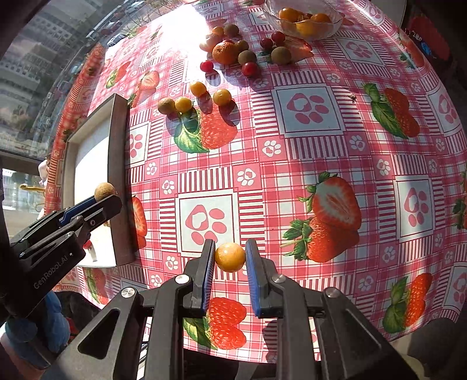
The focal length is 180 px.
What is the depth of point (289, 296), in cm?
6.2
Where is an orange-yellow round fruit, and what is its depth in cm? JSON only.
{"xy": [229, 253], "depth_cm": 11.4}
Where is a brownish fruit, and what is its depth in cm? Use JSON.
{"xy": [104, 189], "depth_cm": 14.3}
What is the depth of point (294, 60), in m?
0.18
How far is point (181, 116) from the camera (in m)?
0.22
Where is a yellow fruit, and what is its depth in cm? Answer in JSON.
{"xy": [198, 89], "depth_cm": 20.1}
